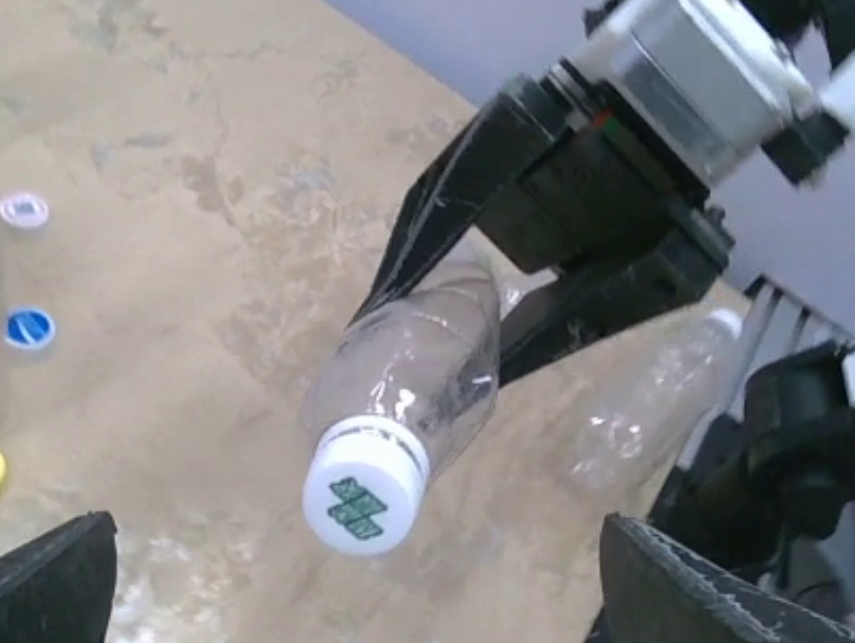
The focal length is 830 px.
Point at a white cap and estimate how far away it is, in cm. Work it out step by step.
Pixel: (371, 465)
Endpoints: (343, 552), (387, 421)
Size in the image = sqrt((387 - 343)**2 + (552 - 421)**2) = 138 px
True size ~ 3.5 cm
Depth = focal length * true size / size in the image = 830 * 3.5 / 138 = 21.1 cm
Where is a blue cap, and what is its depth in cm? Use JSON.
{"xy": [30, 331], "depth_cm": 46.5}
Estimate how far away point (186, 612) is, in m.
0.418
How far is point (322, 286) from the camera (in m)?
0.576
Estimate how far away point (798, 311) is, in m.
0.743
